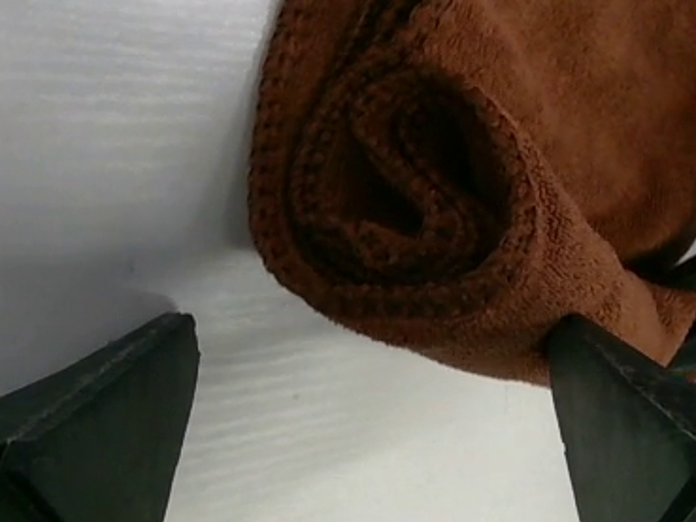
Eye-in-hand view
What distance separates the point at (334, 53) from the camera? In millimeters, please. 146mm
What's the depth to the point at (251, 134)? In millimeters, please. 147mm
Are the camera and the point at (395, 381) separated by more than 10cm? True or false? True
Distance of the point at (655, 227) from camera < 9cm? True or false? False
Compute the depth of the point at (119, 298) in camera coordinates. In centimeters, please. 14.5cm
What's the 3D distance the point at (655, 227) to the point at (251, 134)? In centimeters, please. 12.7cm
